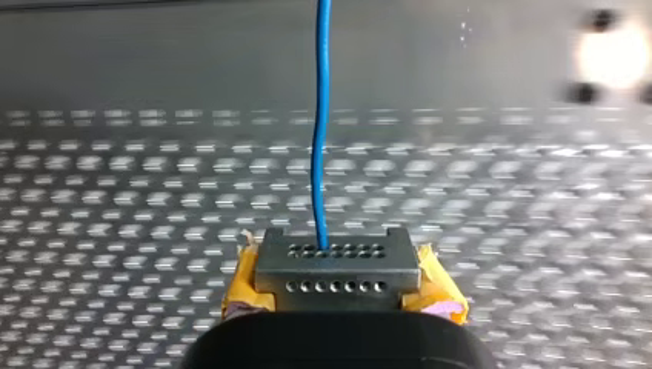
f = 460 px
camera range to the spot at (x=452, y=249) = 23.8 centimetres.
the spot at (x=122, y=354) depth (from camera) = 30.0 centimetres.
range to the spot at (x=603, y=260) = 22.7 centimetres.
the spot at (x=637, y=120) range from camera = 20.3 centimetres.
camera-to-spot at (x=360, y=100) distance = 22.1 centimetres.
